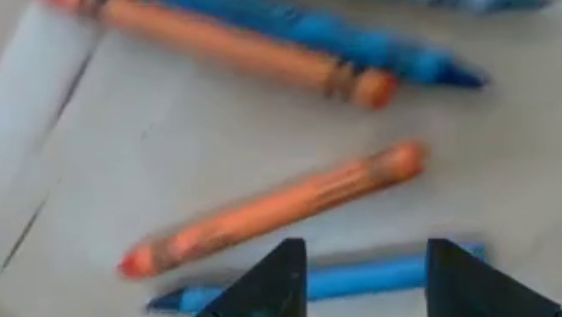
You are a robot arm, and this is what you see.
Is the orange-red crayon at (369, 175) lost if only the right half of the frame is kept?
1) yes
2) no
2
Measuring distance in pixels from the image's bottom edge, which of the blue crayon at (373, 49) or the orange-red crayon at (369, 175) is closer?
1) the blue crayon
2) the orange-red crayon
2
